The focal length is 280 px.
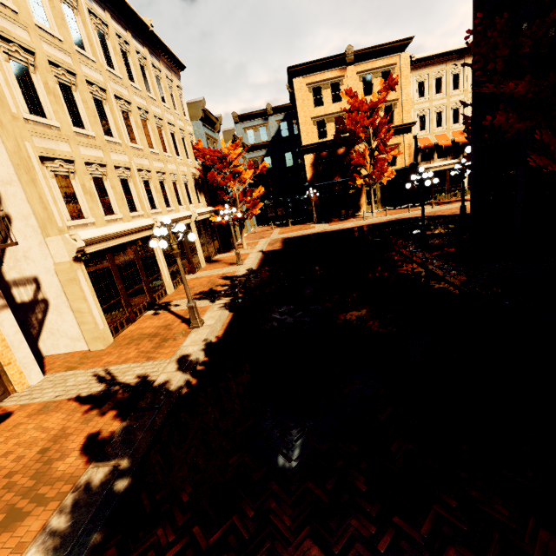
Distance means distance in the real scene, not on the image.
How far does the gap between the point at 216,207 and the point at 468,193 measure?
2607 cm

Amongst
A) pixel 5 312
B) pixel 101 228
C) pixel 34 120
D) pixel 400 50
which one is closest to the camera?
pixel 5 312

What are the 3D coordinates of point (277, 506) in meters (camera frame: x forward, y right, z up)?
(3.66, -0.01, -3.01)

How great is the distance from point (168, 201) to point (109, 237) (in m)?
6.36

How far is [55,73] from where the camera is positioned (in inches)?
351

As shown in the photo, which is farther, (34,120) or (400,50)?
(400,50)

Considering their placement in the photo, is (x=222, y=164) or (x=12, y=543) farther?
(x=222, y=164)

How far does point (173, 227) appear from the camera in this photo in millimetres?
8750

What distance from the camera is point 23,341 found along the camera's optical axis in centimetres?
755

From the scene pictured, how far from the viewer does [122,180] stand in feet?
38.5

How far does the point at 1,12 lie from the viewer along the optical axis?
739 cm

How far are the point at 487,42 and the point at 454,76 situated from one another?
2995 cm

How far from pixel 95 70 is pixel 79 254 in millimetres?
7816

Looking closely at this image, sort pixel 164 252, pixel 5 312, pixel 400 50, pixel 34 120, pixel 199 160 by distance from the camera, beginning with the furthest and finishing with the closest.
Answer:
1. pixel 400 50
2. pixel 199 160
3. pixel 164 252
4. pixel 34 120
5. pixel 5 312

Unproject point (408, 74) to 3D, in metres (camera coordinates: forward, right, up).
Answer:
(26.52, 12.47, 19.43)

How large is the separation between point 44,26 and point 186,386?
12.0 meters

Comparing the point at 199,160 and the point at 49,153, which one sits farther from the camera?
the point at 199,160

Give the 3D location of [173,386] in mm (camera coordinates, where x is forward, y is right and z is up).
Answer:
(6402, -2411, -2491)

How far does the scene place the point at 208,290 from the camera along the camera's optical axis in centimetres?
1330

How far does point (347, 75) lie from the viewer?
88.2 ft

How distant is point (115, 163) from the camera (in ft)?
36.5

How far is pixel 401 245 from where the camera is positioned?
1461 cm

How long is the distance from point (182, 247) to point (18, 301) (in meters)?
8.61
